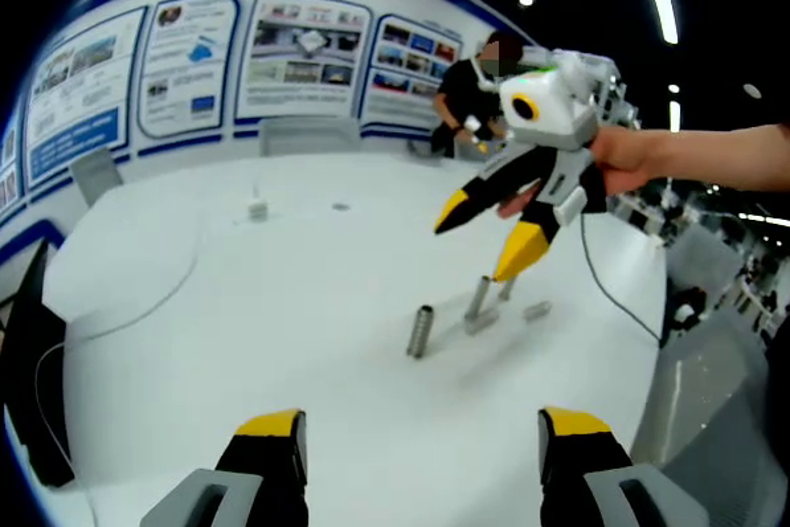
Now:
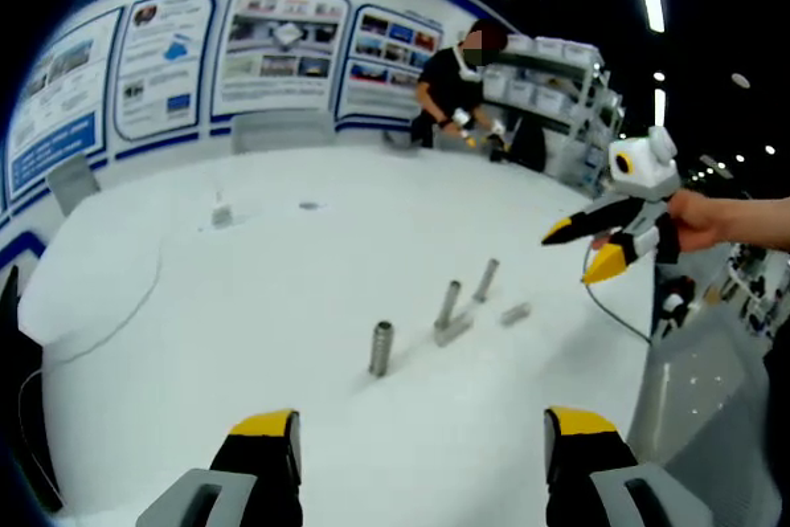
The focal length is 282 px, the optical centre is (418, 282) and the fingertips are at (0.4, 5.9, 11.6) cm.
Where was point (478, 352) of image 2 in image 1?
[504, 345]
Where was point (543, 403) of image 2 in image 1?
[546, 401]
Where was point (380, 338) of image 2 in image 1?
[422, 320]
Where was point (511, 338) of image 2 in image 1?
[532, 333]
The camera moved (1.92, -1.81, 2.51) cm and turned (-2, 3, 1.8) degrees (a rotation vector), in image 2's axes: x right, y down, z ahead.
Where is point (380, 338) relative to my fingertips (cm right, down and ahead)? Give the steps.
Same point in image 1: (422, 320)
Lens distortion: small
Corrected for the turn = (422, 320) rotated by (2, -3, -1.8) degrees = (408, 310)
Shift in x = 408 - 380 = 28 px
Pixels from centre = 408 - 418 = -10 px
Depth = (focal length × move right - pixels from centre × move ahead) / shift = (282 × 1.92 - (-10) × 2.51) / 28 = (541.44 - (-25.1)) / 28 = 566.54 / 28 = 20.2 cm
Right of the camera = (x - centre x) × depth / focal length = (380 - 418) × 20.2 / 282 = -2.7 cm
Down from the camera = (y - centre y) × depth / focal length = (338 - 282) × 20.2 / 282 = 4.0 cm
Offset = (right, down, depth) - fingertips = (-2.7, 4.0, 20.2) - (0.4, 5.9, 11.6) = (-3.1, -1.9, 8.6) cm
Is that point where the fingertips would close? no
